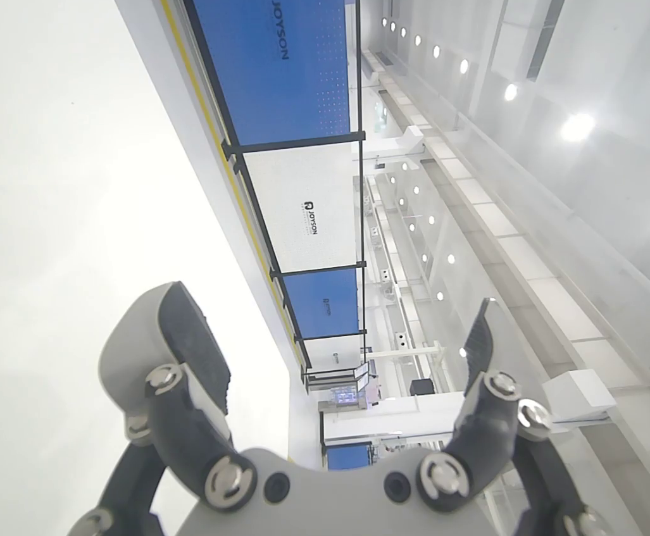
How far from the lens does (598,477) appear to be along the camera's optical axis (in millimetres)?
3101

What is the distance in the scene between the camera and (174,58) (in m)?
1.738

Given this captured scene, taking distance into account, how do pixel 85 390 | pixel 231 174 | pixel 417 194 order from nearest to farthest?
pixel 85 390 < pixel 231 174 < pixel 417 194

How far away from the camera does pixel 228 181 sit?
2.292 meters

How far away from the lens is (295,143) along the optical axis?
2.218 meters

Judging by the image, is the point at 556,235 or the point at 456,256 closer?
the point at 556,235

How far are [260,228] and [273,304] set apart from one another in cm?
82.9

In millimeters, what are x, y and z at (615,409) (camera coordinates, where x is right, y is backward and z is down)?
(3219, -2851, 1554)

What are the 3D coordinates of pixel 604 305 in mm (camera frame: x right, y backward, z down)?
(3600, -3443, 481)

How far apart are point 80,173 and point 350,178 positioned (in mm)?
2178

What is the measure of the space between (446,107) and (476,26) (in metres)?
1.412

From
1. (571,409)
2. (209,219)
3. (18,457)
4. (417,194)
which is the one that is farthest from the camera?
(417,194)

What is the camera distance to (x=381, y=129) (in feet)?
24.105

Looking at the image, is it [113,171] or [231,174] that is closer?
[113,171]

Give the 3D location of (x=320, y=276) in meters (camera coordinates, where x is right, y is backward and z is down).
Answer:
(-0.041, -3.003, 0.101)

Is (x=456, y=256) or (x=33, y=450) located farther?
(x=456, y=256)

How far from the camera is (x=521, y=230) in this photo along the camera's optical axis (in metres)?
4.650

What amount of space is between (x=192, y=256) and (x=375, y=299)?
6.369 metres

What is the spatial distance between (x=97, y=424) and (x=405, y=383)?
6.173 m

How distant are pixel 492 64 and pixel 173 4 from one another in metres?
4.981

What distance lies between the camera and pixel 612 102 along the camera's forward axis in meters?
2.991

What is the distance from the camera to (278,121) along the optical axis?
7.040ft

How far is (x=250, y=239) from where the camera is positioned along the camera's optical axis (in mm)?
2638
